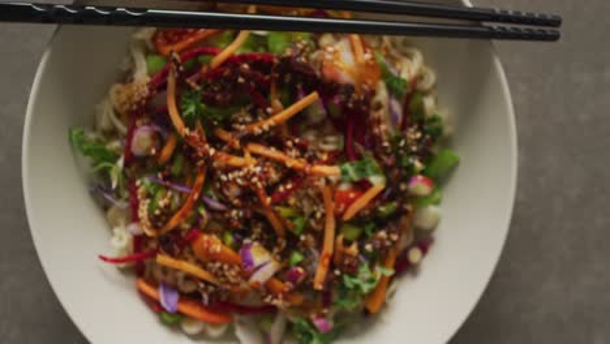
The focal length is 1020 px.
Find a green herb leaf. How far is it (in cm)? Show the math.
Location: (93, 150)
Endpoints: (69, 130), (112, 166)
Size in pixels = sqrt((112 - 69)**2 + (166 - 130)**2) = 56 px
True size ~ 2.3 cm
Depth = focal length * true size / size in pixels = 1020 * 2.3 / 56 = 41.9 cm
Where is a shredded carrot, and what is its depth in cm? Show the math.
Location: (231, 257)
Endpoints: (196, 240), (301, 301)
Size in pixels = sqrt((301 - 196)**2 + (301 - 240)**2) = 121 px
True size ~ 5.0 cm
Depth = focal length * true size / size in pixels = 1020 * 5.0 / 121 = 42.1 cm
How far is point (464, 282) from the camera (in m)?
0.426
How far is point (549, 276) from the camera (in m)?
0.473
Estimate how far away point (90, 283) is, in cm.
42.6
